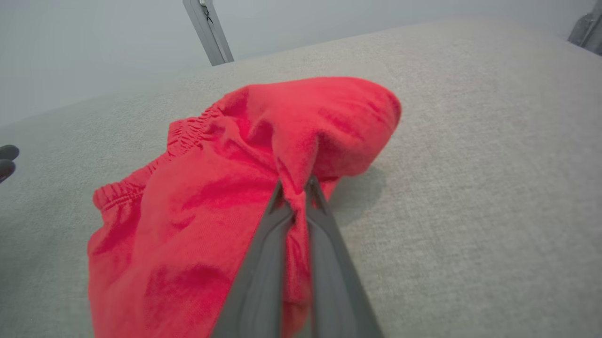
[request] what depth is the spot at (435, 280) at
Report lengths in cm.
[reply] 11.0 centimetres, roughly.
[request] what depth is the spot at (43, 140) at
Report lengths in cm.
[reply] 28.6 centimetres, roughly.
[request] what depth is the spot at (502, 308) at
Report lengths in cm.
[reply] 9.7 centimetres, roughly.
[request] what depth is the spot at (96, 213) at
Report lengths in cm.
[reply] 17.2 centimetres, roughly.
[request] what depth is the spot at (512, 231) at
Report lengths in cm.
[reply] 11.6 centimetres, roughly.
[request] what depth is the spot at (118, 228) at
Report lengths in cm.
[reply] 12.6 centimetres, roughly.
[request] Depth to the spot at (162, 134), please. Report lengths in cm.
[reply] Looks like 22.8 centimetres.
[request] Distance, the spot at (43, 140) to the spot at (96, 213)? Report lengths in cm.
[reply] It comes to 22.5 centimetres.
